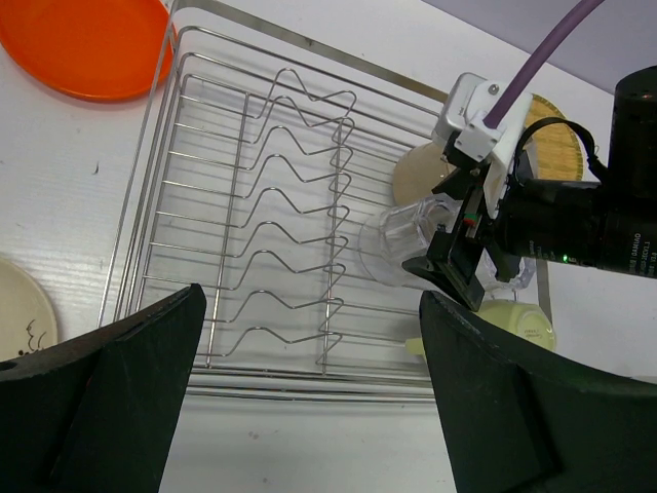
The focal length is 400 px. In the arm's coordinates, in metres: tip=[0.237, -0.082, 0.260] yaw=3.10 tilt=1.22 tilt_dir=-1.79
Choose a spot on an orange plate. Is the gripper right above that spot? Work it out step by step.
Orange plate: pixel (89, 48)
Where the gripper would land: (201, 339)
Offset right in the picture ≈ -0.134 m
Offset up in the picture ≈ 0.267 m
Picture right, in the arm's axes = (cos(yaw), sin(yaw)) = (cos(3.10), sin(3.10)) = (-0.999, 0.042)
Picture up, in the arm's axes = (-sin(yaw), cos(yaw)) = (-0.042, -0.999)
Move = offset right × picture right + offset up × picture up = -0.134 × (-0.999, 0.042) + 0.267 × (-0.042, -0.999) = (0.123, -0.272) m
Target = tip + move = (0.237, -0.082) + (0.123, -0.272) = (0.360, -0.354) m
Length of the move = √(0.123² + (-0.272)²) = 0.299 m
Lined up (within 0.02 m)? 0.299 ≥ 0.02, so no
